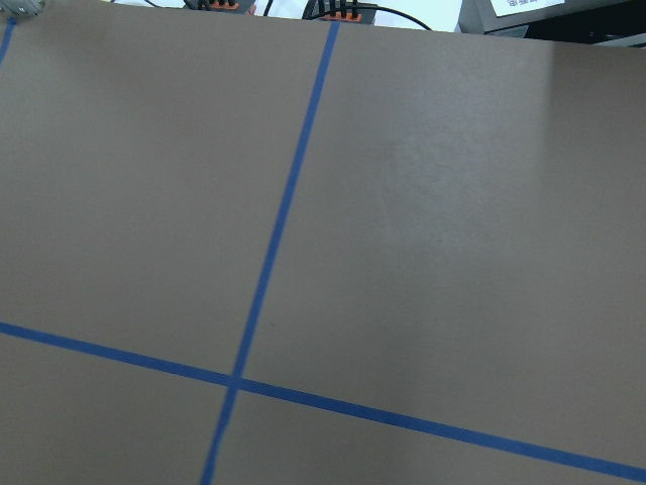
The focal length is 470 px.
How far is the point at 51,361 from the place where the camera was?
1.464ft

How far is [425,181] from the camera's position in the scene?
1.502 ft

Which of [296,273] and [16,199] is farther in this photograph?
[16,199]

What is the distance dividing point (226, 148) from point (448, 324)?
0.939ft

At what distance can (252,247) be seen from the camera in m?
0.46

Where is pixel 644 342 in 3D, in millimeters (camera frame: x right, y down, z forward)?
(273, 86, 395)

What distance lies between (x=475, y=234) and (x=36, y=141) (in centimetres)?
48.5

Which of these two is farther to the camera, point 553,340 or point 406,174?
point 406,174

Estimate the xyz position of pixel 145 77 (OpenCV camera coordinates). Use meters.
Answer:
(-0.203, -0.187, 0.532)

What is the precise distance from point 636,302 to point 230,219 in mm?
379

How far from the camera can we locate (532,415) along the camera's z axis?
388 millimetres

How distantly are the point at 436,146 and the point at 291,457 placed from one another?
0.32 m

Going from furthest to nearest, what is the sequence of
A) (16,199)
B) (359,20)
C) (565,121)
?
(359,20) → (16,199) → (565,121)

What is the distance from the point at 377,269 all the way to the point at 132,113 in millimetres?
322

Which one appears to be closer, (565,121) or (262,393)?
(262,393)

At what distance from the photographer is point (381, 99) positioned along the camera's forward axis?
1.607ft

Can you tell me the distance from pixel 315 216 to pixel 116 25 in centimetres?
35.1

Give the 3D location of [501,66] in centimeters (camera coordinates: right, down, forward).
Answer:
(18.6, -18.2, 48.6)

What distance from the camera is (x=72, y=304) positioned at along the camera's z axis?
461 millimetres

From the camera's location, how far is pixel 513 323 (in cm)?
41.1

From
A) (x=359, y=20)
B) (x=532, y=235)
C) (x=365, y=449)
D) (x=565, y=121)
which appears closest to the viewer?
(x=365, y=449)

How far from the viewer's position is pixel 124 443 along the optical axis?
41.7 cm

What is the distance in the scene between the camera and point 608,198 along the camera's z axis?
0.43m
